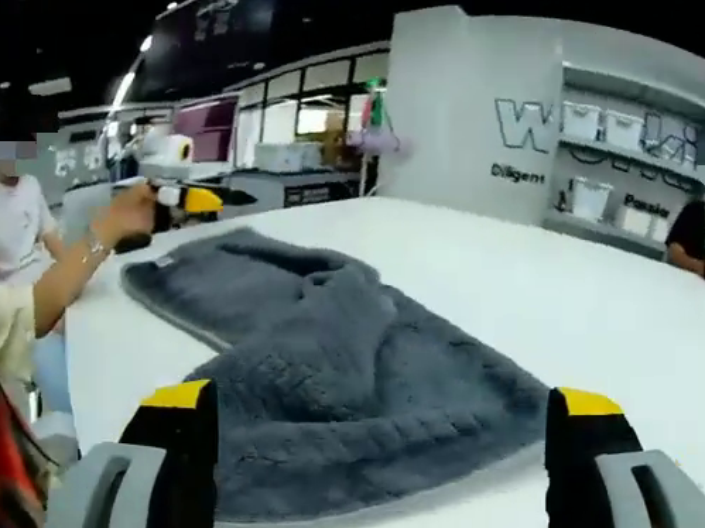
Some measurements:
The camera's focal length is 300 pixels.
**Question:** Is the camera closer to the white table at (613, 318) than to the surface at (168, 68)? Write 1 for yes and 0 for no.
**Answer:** 1

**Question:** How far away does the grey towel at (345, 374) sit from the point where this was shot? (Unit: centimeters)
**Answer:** 20.2 cm

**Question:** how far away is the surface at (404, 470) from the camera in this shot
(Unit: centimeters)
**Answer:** 15.4 cm

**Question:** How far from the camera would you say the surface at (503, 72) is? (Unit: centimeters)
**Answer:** 206.0 cm

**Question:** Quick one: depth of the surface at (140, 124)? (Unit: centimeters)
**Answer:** 485.4 cm

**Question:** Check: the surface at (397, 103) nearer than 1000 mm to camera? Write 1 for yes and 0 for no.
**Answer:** 0

